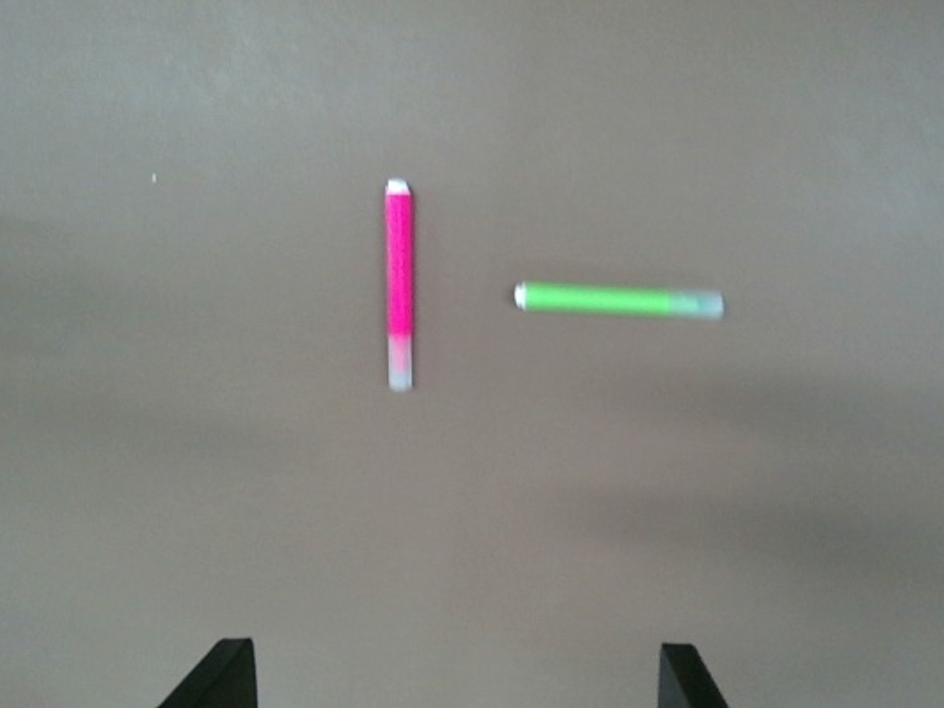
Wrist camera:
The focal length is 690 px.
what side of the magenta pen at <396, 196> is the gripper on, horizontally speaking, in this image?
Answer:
right
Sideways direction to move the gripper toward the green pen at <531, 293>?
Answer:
right
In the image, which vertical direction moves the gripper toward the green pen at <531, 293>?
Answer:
up
